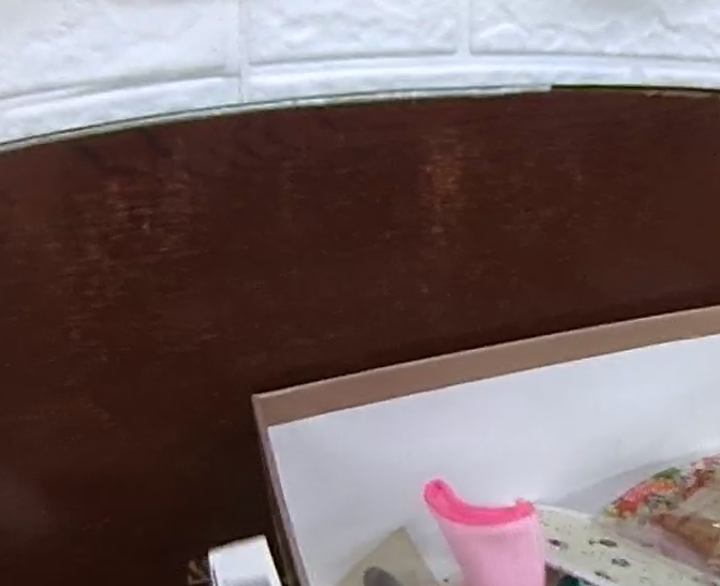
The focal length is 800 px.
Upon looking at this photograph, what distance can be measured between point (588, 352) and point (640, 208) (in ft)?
0.242

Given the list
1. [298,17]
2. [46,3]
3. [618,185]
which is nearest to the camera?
[46,3]

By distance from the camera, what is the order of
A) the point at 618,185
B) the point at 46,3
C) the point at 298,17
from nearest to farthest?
the point at 46,3, the point at 298,17, the point at 618,185

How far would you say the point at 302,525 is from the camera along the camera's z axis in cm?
35.6

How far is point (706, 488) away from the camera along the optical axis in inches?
14.41

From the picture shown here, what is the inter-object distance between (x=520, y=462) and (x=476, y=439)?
0.029m

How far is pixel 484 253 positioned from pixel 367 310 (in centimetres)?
5.8

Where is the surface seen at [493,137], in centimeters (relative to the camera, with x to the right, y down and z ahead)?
(5.5, -6.7, 33.7)

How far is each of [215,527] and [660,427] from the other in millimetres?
232

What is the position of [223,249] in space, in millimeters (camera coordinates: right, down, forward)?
(-55, -18, 323)

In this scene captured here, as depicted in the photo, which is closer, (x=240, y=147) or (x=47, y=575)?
(x=240, y=147)

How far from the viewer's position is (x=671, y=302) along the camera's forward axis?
38.6cm

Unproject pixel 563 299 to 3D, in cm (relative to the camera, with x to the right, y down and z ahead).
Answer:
(9.6, 0.2, 37.1)

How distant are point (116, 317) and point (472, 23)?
0.657 ft

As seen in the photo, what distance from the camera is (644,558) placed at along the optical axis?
0.335m

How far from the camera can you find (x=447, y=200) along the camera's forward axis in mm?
341

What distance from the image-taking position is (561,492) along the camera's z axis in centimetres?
39.1

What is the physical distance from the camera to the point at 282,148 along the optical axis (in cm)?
31.7

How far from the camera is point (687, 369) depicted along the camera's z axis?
0.385 metres

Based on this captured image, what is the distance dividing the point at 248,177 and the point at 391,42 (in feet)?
0.294

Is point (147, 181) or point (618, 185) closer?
point (147, 181)

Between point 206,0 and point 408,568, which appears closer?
point 206,0

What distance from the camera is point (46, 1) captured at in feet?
0.968
